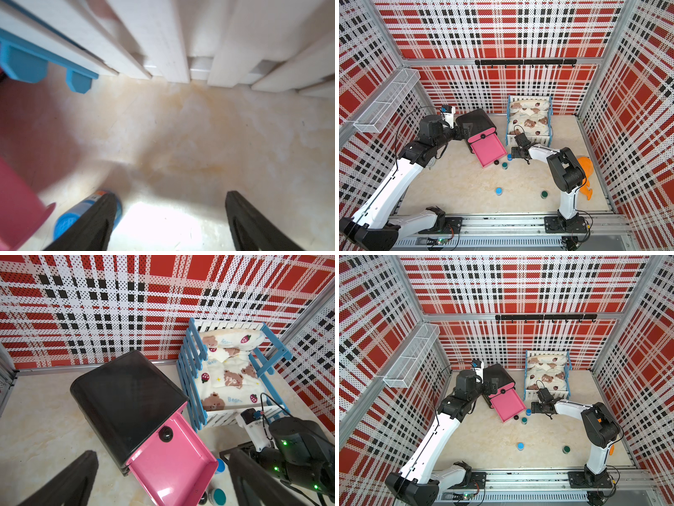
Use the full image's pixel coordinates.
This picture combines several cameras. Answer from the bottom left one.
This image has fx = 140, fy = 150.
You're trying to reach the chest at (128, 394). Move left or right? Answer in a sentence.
The side of the gripper that the chest at (128, 394) is on is the left.
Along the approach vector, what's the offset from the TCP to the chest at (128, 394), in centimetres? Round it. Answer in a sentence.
Along where the gripper points, the separation between its tips and the chest at (128, 394) is 19 cm.
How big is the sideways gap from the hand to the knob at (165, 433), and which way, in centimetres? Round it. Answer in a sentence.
The side-to-side move that centers the gripper on the knob at (165, 433) is 1 cm right.
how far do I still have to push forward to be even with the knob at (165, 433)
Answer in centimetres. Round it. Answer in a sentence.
Looking down the gripper's axis, the fingertips are behind the knob at (165, 433) by 15 cm.
